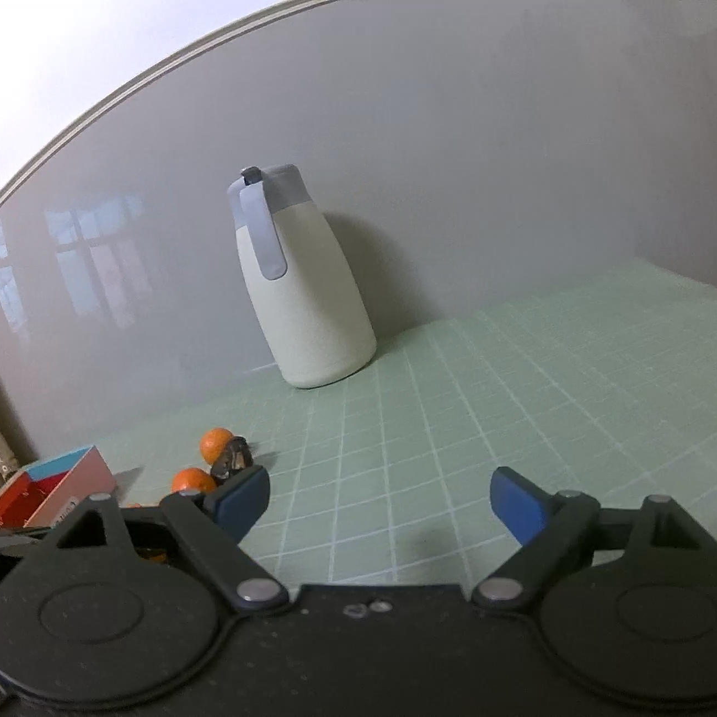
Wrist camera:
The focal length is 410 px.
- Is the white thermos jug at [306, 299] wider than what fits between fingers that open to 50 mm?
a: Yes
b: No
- a
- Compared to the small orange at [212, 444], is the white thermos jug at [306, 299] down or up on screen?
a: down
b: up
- b
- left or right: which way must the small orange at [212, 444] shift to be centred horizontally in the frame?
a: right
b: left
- a
